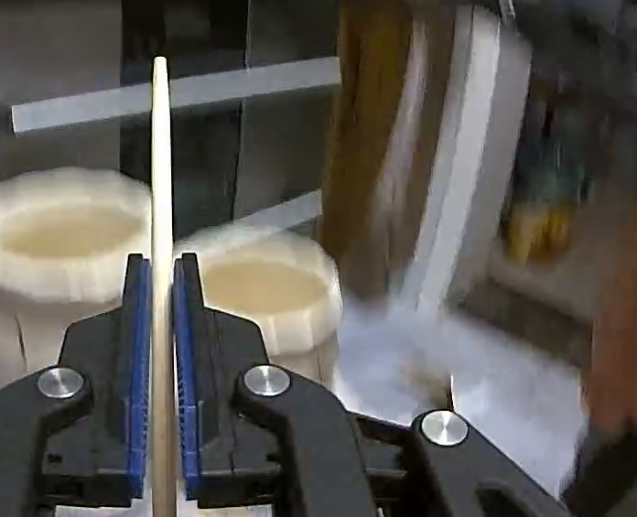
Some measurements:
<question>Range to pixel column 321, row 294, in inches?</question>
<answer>10.8</answer>
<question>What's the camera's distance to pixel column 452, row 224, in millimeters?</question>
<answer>1304</answer>
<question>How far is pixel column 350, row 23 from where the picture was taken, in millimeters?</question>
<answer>834</answer>
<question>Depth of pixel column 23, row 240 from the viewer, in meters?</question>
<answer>0.229</answer>
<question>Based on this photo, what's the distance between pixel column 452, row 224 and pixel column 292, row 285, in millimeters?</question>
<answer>1068</answer>
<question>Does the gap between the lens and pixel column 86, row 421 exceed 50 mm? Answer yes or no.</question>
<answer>yes</answer>
